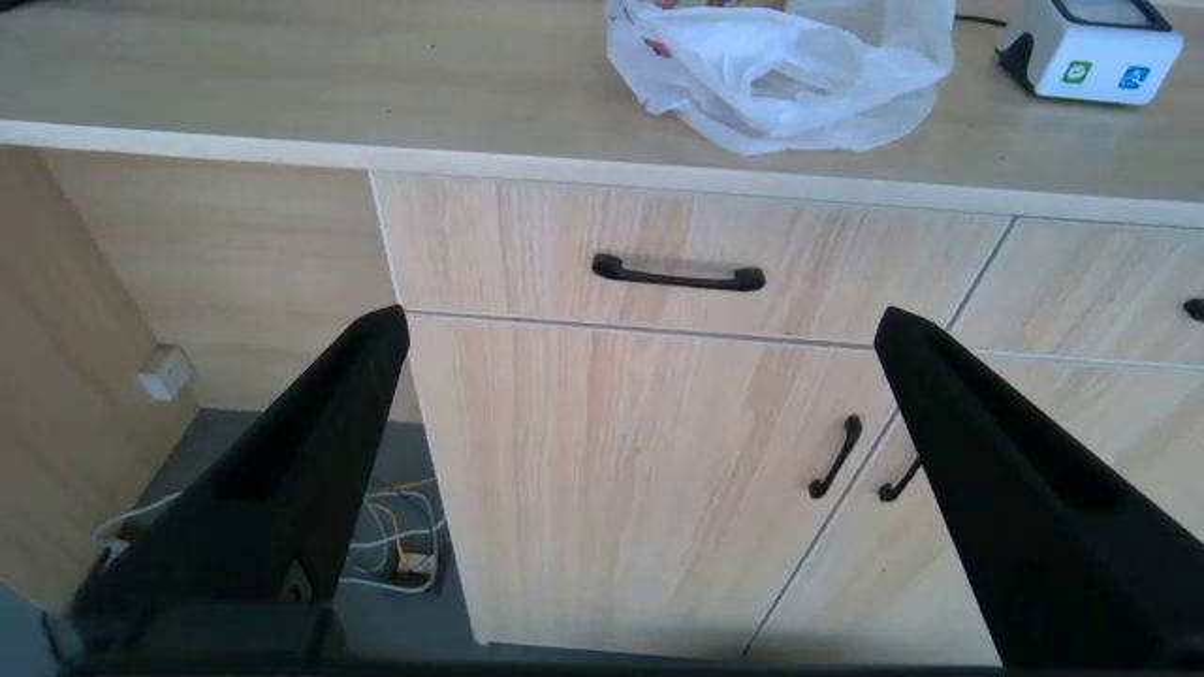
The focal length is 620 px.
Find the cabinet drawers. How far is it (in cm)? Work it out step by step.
Position in the image: (527, 245)
Endpoints: (385, 241), (971, 282)
Span in the image = sqrt((971 - 385)^2 + (282 - 241)^2) = 587 px
Physical span: about 43.9 cm
Distance from the camera = focal length * physical span / span in the image = 620 * 43.9 / 587 = 46.4 cm
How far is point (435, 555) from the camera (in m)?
1.185
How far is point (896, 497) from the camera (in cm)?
64.6
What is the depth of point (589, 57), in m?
0.539
